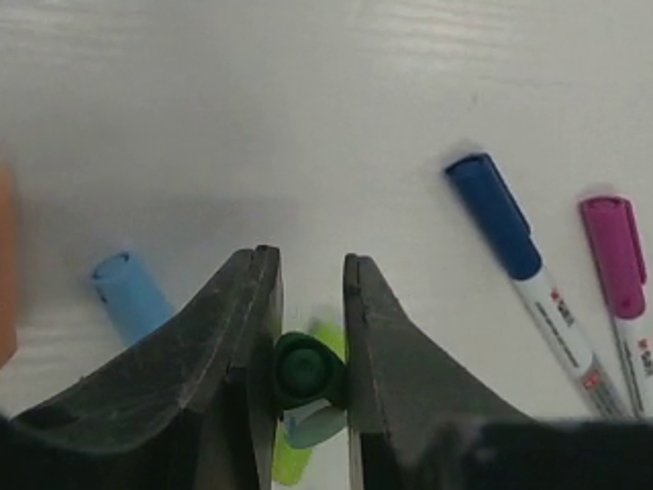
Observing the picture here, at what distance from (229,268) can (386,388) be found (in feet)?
0.174

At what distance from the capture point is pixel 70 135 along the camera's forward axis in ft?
0.549

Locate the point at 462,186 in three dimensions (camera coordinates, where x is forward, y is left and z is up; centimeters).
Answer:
(20.9, -3.6, 1.5)

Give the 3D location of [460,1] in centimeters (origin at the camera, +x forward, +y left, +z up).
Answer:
(20.0, -3.4, 6.3)

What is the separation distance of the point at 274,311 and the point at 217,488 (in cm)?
5.1

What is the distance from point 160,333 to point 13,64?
84 millimetres

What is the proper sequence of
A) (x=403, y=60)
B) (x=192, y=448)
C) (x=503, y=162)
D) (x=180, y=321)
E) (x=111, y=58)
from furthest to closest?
1. (x=503, y=162)
2. (x=403, y=60)
3. (x=111, y=58)
4. (x=180, y=321)
5. (x=192, y=448)

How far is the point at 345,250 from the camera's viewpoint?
20.6 cm

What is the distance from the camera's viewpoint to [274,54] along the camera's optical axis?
182mm

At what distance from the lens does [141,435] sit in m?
0.067

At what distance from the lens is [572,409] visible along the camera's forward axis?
0.263 metres

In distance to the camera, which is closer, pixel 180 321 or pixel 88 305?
pixel 180 321

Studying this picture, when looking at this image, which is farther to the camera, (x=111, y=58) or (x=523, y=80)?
(x=523, y=80)

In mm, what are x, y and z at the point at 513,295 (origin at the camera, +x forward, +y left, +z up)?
(237, -55, -15)

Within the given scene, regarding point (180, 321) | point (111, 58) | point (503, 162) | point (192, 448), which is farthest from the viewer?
point (503, 162)

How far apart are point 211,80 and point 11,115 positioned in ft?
0.141

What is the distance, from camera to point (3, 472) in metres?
0.039

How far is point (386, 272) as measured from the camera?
0.702 ft

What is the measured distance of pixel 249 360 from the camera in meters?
0.099

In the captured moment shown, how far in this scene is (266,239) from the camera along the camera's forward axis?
0.195 meters

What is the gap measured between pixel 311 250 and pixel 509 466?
169mm

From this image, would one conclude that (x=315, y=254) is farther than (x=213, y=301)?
Yes

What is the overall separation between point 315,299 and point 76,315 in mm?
59
